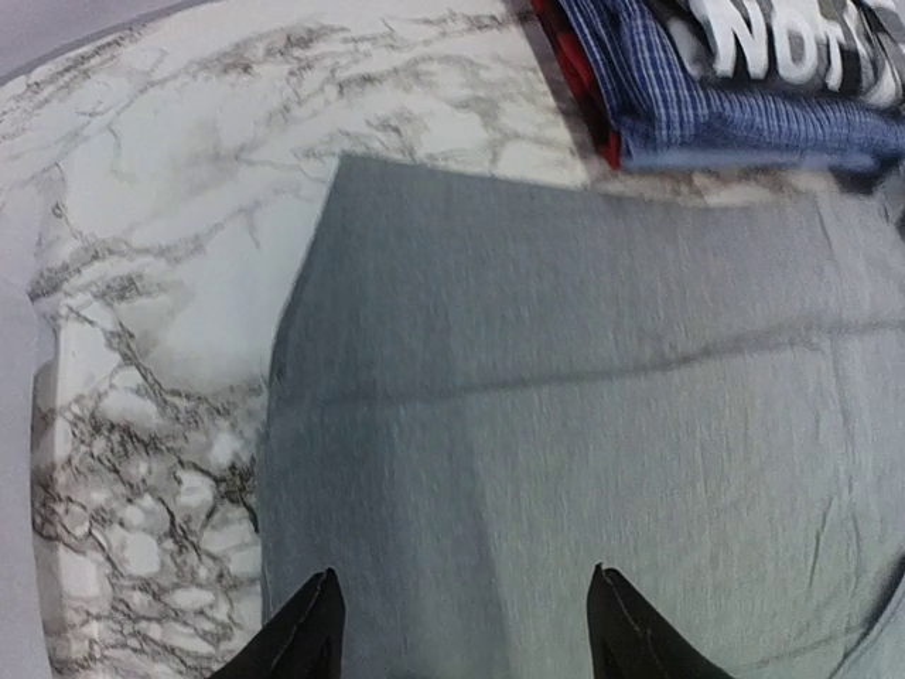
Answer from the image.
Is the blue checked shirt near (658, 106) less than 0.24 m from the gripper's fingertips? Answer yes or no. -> Yes
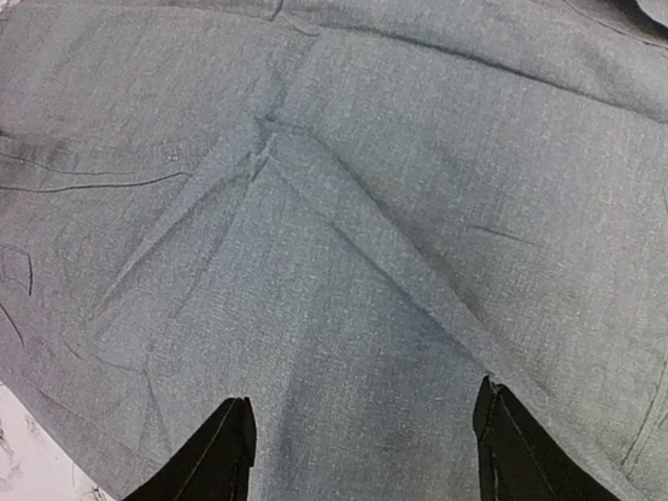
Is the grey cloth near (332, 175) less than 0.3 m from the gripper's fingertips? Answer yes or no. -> Yes
